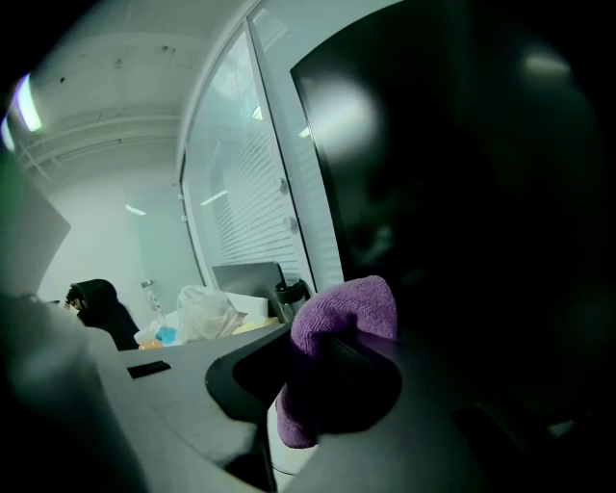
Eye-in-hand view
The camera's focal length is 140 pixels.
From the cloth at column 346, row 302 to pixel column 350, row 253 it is 31 mm.
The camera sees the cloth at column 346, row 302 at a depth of 83 mm.
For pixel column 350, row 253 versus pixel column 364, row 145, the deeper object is pixel column 350, row 253.
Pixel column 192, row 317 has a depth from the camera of 356 mm.
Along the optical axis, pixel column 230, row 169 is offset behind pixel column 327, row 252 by 178 mm.
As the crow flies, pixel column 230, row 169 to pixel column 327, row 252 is 493 mm.
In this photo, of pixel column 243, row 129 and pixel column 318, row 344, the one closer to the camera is pixel column 318, row 344.
